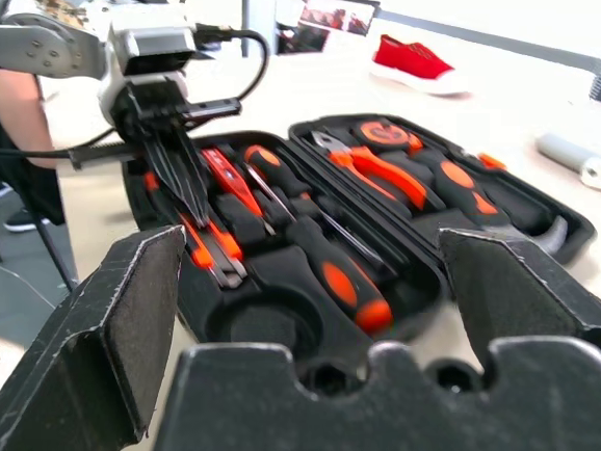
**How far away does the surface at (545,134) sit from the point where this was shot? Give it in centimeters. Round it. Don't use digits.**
Forty-eight centimetres.

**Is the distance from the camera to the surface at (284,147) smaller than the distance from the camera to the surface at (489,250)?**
No.

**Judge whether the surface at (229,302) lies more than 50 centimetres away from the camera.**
No.

